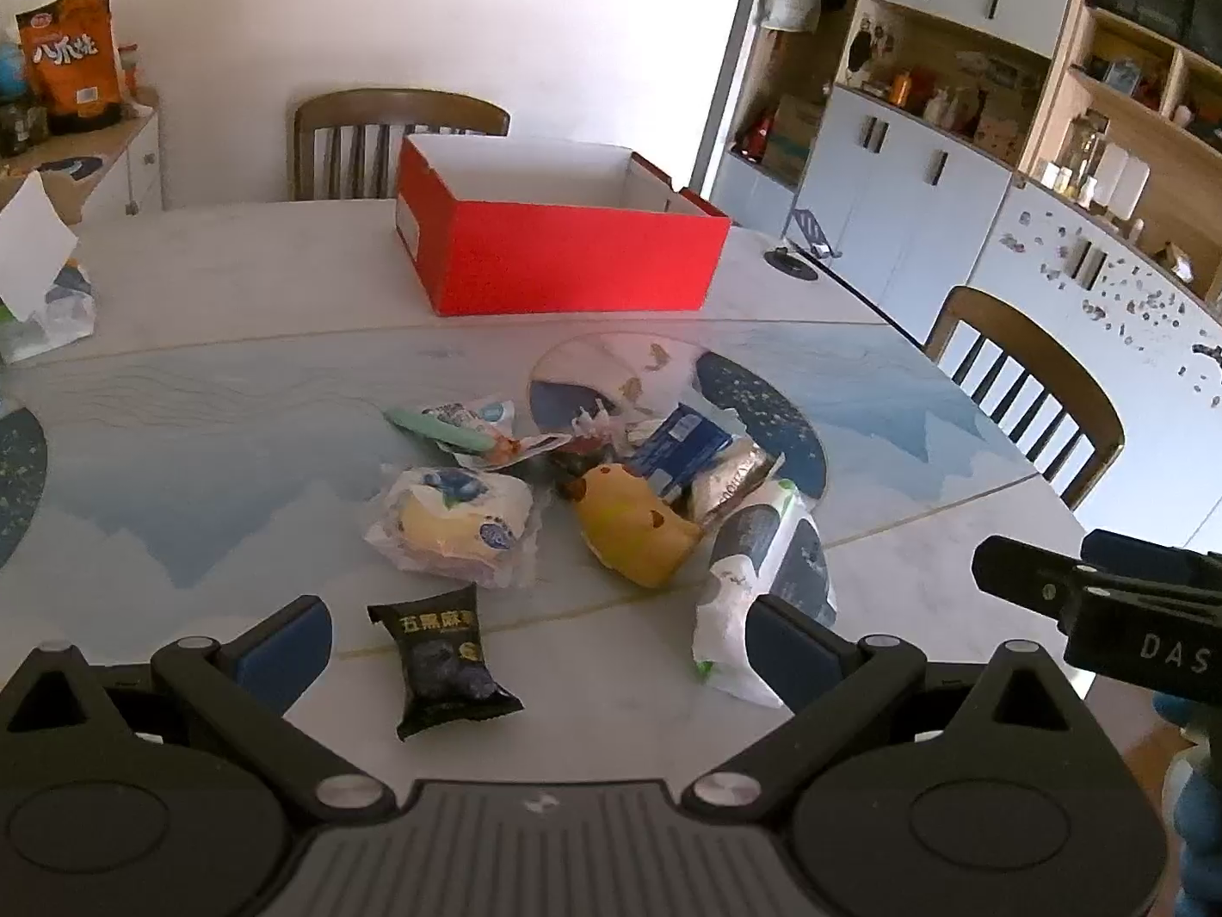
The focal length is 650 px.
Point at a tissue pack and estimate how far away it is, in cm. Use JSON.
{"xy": [33, 286], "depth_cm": 38.6}
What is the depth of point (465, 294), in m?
0.54
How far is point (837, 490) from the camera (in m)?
0.47
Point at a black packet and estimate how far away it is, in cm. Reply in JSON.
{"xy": [447, 672], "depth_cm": 26.6}
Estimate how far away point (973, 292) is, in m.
0.97
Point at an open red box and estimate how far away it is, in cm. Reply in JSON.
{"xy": [563, 237], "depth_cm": 52.8}
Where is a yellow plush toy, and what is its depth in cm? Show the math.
Pixel: (632, 524)
Edge pixels: (573, 479), (679, 569)
Size in pixels = √((679 - 573)² + (569 - 479)²) = 139 px
Physical size ≈ 7.6 cm
Distance = focal length × physical size / size in pixels = 650 × 7.6 / 139 = 35.5 cm
